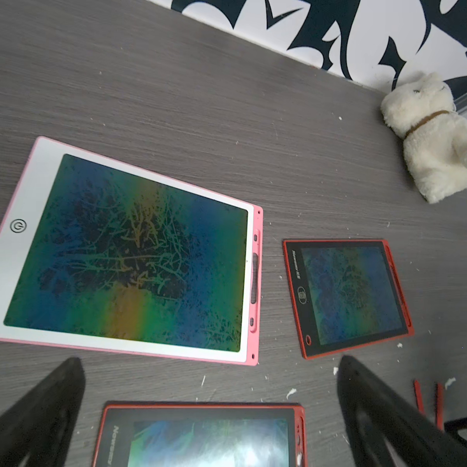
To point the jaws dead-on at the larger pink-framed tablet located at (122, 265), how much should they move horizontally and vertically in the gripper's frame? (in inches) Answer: 3.3 inches to the left / 2.8 inches down
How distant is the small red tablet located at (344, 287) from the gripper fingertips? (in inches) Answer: 14.1 inches
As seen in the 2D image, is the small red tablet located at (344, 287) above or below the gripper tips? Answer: above
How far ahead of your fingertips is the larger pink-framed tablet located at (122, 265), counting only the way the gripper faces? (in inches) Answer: 6.6 inches
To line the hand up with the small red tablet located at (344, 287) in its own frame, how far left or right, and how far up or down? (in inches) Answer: 8.3 inches to the right / 6.3 inches down
